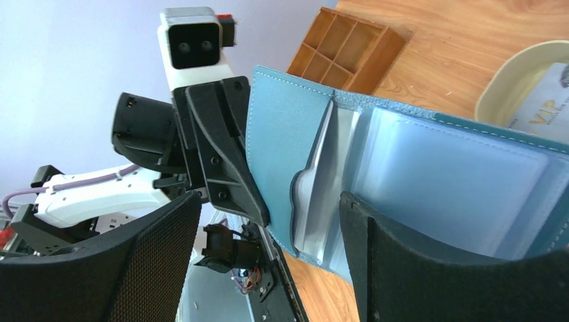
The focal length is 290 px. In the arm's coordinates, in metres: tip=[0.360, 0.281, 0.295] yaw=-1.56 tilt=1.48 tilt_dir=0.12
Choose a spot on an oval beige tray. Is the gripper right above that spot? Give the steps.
Oval beige tray: at (520, 73)
Spot straight below the gripper: (293, 204)
Gap right in the image ≈ 0.101 m
Gap up in the image ≈ 0.172 m
Image right, in the arm's axes = (cos(yaw), sin(yaw)) = (cos(-1.56), sin(-1.56)) = (0.011, -1.000)
Image up, in the arm's axes = (-sin(yaw), cos(yaw)) = (1.000, 0.011)
Move = gap right * image right + gap up * image up = 0.101 * (0.011, -1.000) + 0.172 * (1.000, 0.011) = (0.173, -0.099) m
New position = tip + move = (0.360, 0.281) + (0.173, -0.099) = (0.533, 0.182) m
Distance to move = sqrt(0.173^2 + (-0.099)^2) = 0.199 m
Lined up (within 0.02 m)? 0.199 >= 0.02, so no
